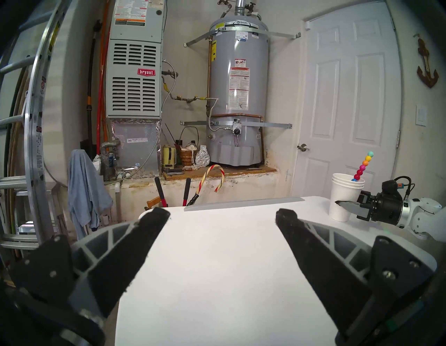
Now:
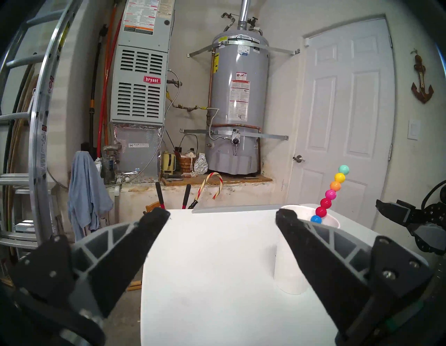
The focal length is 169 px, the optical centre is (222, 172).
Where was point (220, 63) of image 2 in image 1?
[218, 50]
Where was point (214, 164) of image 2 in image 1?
[216, 156]
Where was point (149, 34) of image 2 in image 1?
[141, 26]
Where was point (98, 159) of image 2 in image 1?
[97, 156]
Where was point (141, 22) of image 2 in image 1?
[133, 14]
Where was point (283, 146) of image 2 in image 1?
[286, 135]
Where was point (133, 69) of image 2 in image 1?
[126, 62]
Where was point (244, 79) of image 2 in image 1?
[244, 66]
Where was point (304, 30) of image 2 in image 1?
[304, 13]
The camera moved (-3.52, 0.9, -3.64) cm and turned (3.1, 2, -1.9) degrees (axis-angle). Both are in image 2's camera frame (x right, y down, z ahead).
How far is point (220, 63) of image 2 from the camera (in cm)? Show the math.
Same point in image 1: (218, 50)
Lens distortion: too large to triangulate
Depth by eye ≈ 157.9 cm
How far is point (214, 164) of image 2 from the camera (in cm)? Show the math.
Same point in image 1: (216, 156)
Lens distortion: small
Without the rotation = (216, 156) rotated by (-3.1, -2, 1.9) degrees = (210, 165)
Disparity in x = 210 − 214 = -4 px, too small to triangulate
Depth by eye ≈ 172.4 cm
